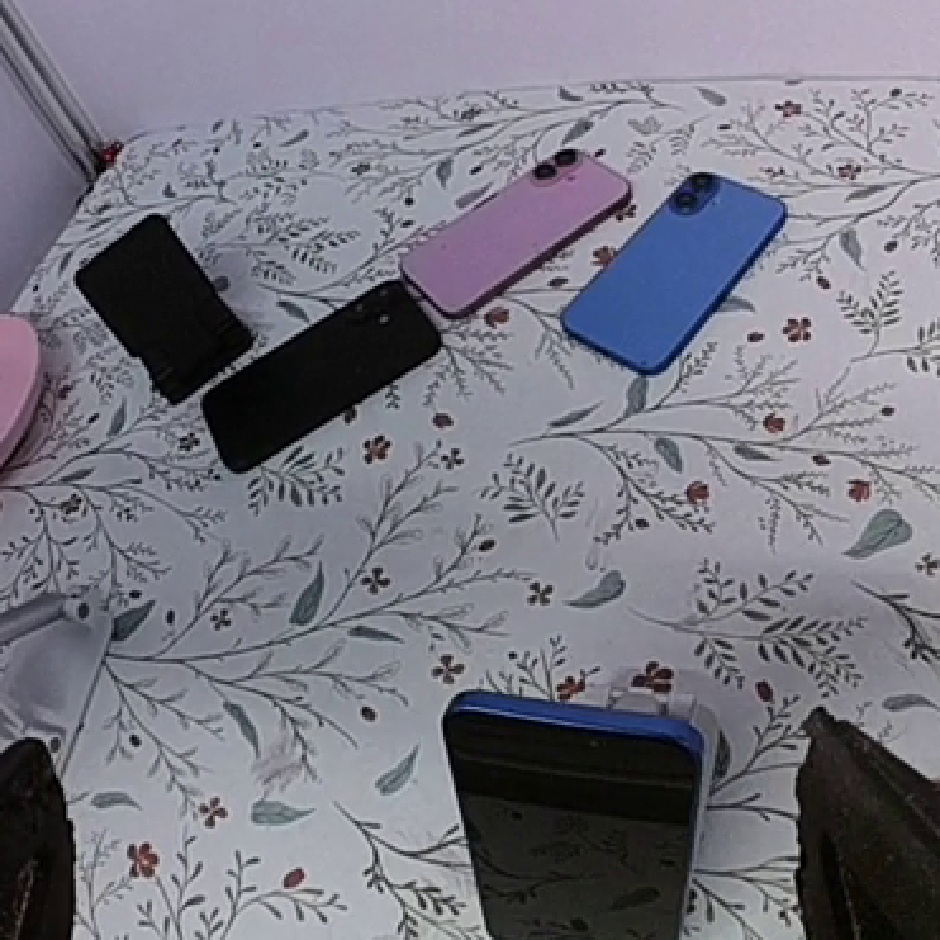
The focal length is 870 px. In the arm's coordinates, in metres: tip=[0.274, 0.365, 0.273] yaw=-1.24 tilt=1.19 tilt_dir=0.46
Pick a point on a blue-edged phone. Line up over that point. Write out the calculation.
Blue-edged phone: at (690, 252)
Where the gripper would land: (624, 898)
Gap right in the image ≈ 0.078 m
Gap up in the image ≈ 0.334 m
Image right, in the arm's axes = (cos(yaw), sin(yaw)) = (cos(-1.24), sin(-1.24)) = (0.325, -0.946)
Image up, in the arm's axes = (-sin(yaw), cos(yaw)) = (0.946, 0.325)
Move = gap right × image right + gap up × image up = 0.078 × (0.325, -0.946) + 0.334 × (0.946, 0.325) = (0.341, 0.035) m
New position = tip + move = (0.274, 0.365) + (0.341, 0.035) = (0.615, 0.400) m
Distance to move = √(0.341² + 0.035²) = 0.343 m
Lined up to begin with (within 0.02 m)? 0.343 ≥ 0.02, so no
